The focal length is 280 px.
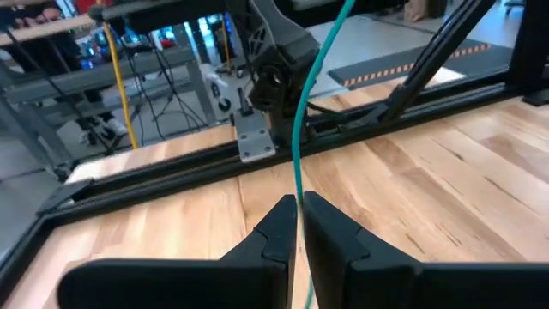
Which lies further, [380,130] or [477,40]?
[477,40]

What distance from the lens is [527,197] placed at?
271 mm

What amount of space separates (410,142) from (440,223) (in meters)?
0.147

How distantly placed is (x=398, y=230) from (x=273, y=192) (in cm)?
15.3

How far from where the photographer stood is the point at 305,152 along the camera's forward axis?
404 mm

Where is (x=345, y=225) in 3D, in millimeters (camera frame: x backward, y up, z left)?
(-75, -18, -18)

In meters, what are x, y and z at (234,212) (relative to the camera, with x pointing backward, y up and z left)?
(-0.341, -0.068, 0.052)

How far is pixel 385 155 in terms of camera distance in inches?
14.60

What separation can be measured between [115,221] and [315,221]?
37.6 centimetres

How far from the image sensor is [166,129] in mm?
2414

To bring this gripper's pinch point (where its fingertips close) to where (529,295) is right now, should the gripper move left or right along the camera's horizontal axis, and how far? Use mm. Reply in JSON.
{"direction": "right", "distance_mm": 22}

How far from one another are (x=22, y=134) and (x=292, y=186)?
2294 millimetres

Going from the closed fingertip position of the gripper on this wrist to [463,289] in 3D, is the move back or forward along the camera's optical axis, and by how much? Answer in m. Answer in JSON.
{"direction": "back", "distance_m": 0.075}

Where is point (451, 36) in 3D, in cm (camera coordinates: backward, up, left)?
(-35.4, 15.5, -22.5)

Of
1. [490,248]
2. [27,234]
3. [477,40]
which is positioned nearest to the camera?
[490,248]

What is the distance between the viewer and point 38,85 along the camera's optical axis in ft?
5.654

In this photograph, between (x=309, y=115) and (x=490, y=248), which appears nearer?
(x=490, y=248)

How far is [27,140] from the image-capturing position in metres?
1.880

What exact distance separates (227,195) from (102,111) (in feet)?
6.997

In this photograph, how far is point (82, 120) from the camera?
2441 mm

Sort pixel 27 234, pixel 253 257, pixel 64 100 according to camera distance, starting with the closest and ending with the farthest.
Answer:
1. pixel 253 257
2. pixel 27 234
3. pixel 64 100

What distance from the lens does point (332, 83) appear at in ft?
8.189

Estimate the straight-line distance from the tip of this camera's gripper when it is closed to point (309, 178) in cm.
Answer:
25.8

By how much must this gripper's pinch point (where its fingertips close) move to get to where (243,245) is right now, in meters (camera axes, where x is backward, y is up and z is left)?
(0.045, -0.002, 0.018)

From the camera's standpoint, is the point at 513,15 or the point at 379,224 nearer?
the point at 379,224

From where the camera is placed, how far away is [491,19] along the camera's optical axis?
3101 mm

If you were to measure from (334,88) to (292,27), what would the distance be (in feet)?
7.068
